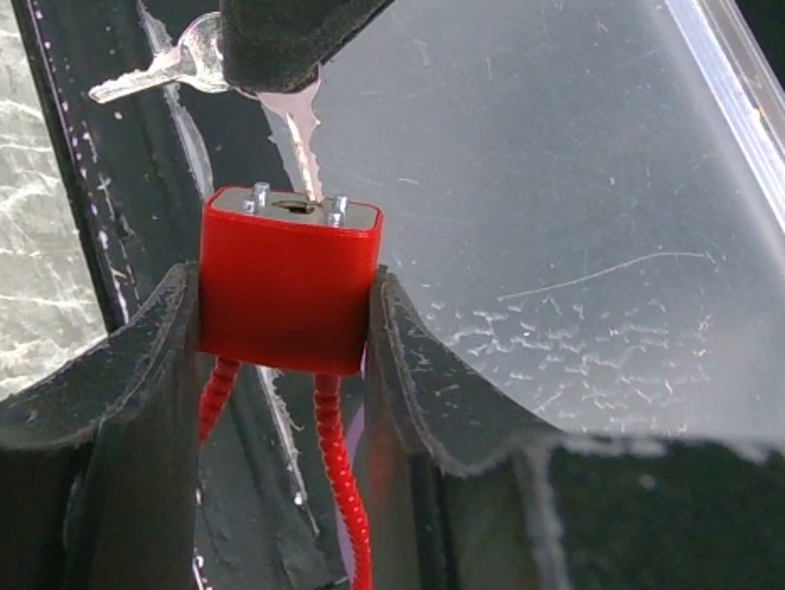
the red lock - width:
3.1 cm
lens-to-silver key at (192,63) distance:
14.3 cm
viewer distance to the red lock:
13.1 cm
